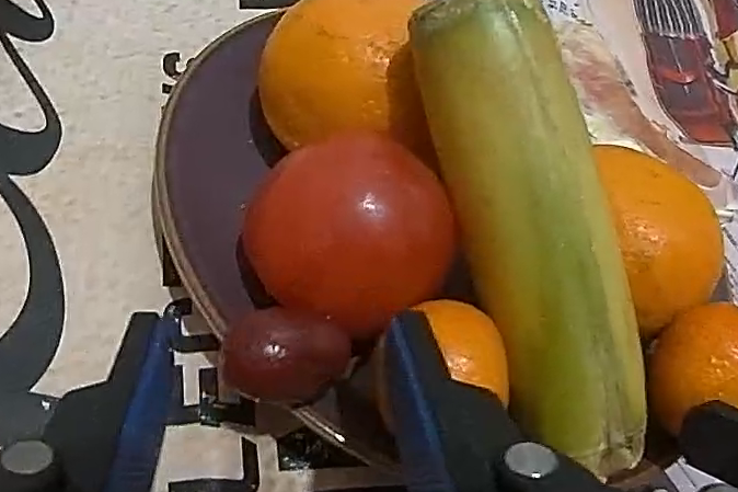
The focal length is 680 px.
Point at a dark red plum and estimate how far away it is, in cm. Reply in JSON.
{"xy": [288, 355], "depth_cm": 12.8}
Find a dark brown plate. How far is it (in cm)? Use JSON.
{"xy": [206, 156], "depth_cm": 18.1}
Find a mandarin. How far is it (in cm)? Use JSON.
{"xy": [710, 369], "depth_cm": 13.3}
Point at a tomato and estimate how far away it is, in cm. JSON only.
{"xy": [348, 221], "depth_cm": 13.9}
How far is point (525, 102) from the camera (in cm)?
13.5
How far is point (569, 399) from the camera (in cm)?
12.6
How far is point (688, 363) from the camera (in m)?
0.137
